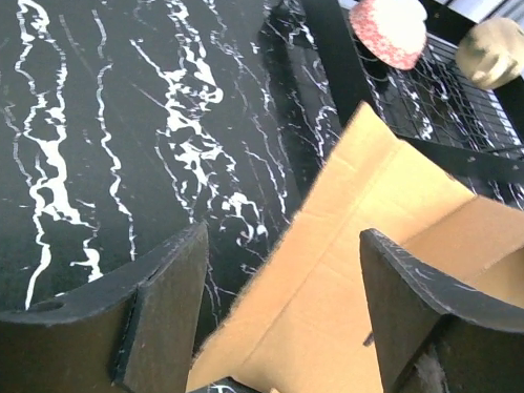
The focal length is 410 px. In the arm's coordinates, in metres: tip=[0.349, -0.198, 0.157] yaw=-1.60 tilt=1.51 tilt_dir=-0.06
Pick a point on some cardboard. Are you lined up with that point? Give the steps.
Cardboard: pixel (290, 339)
Where the gripper would land if it went straight down: (163, 338)
Gap right in the image ≈ 0.067 m
Gap up in the image ≈ 0.000 m
Image right, in the arm's axes = (cos(yaw), sin(yaw)) = (cos(-1.60), sin(-1.60)) = (-0.029, -1.000)
Image up, in the arm's axes = (-sin(yaw), cos(yaw)) = (1.000, -0.029)
Move = gap right × image right + gap up × image up = 0.067 × (-0.029, -1.000) + 0.000 × (1.000, -0.029) = (-0.002, -0.067) m
Goal = tip + move = (0.349, -0.198) + (-0.002, -0.067) = (0.347, -0.265) m
Length of the move = √((-0.002)² + (-0.067)²) = 0.067 m
Lined up (within 0.02 m)? 0.067 ≥ 0.02, so no
